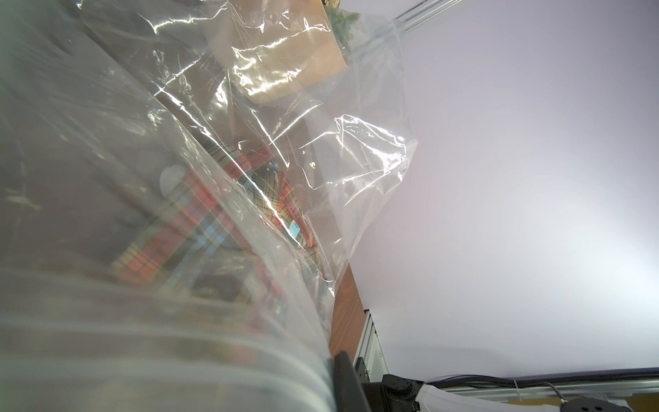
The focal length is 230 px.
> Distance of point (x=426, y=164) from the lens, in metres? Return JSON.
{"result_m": 0.625}
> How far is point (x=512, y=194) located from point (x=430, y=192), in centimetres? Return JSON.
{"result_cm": 18.6}
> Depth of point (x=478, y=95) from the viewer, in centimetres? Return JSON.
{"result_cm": 57.0}
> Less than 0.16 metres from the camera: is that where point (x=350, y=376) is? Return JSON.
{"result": true}
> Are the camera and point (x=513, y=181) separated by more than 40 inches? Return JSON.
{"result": false}
